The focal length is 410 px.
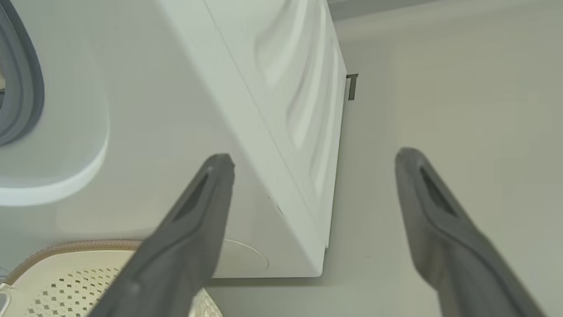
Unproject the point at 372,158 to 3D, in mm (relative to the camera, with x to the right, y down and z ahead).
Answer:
(145, 1, 644)

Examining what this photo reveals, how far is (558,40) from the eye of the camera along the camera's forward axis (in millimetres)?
671

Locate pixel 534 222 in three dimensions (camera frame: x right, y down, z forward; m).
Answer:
(0.310, 0.080, 0.490)

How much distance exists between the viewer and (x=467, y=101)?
0.655 meters

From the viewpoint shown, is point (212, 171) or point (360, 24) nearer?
point (212, 171)

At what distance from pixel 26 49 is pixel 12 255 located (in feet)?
1.369

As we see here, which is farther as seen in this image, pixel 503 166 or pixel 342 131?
pixel 342 131

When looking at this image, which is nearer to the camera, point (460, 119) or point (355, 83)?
point (460, 119)

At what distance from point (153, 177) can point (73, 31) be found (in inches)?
6.12

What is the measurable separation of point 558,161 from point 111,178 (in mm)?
550

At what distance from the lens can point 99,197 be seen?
0.452m

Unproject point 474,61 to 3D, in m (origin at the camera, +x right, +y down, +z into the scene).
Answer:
(0.353, -0.175, 0.710)

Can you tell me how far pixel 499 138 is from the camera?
58.7cm

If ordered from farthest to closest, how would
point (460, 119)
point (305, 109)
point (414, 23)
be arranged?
point (414, 23)
point (460, 119)
point (305, 109)

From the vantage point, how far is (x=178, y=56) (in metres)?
0.280

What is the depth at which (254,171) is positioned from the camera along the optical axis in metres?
0.369

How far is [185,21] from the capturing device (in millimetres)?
273

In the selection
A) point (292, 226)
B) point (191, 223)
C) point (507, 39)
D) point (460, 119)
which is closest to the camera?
point (191, 223)

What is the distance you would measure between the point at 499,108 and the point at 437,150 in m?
0.130

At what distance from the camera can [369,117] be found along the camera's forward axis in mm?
708

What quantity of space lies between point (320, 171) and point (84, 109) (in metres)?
0.282

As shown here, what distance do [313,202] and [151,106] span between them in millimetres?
237

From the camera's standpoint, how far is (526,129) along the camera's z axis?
22.80 inches
